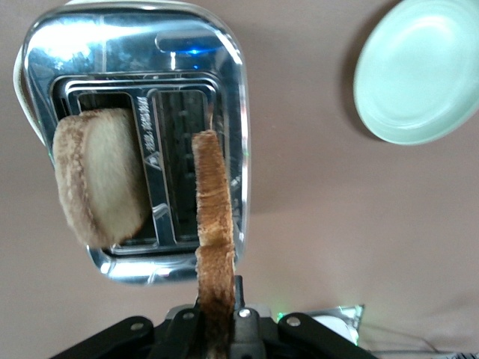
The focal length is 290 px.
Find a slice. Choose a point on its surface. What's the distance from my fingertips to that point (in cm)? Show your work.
Where the fingertips would meet: at (223, 292), depth: about 16.4 cm
Slice: at (213, 239), depth: about 12.4 cm
Forward = object depth - fingertip depth = 12.4 - 16.4 = -4.0 cm
Right of the fingertips: about -0.2 cm
Down from the fingertips: about -3.8 cm
Total distance = sqrt(forward^2 + right^2 + down^2) = sqrt((-4.0)^2 + (-0.2)^2 + (-3.8)^2) = 5.5 cm
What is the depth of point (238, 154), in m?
0.234
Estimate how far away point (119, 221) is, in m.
0.215
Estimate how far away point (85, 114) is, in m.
0.198
